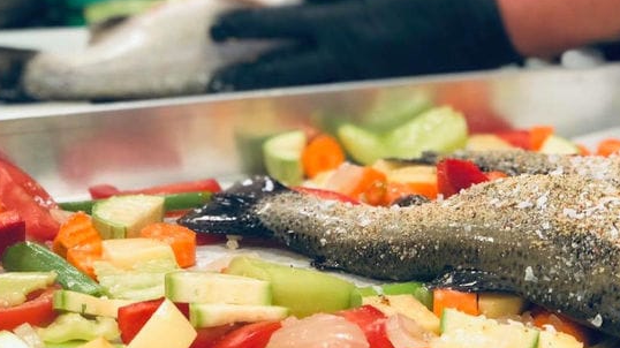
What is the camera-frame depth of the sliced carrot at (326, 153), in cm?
54.4
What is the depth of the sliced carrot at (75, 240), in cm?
43.2
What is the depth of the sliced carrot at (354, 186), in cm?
50.7
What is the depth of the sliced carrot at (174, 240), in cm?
43.9
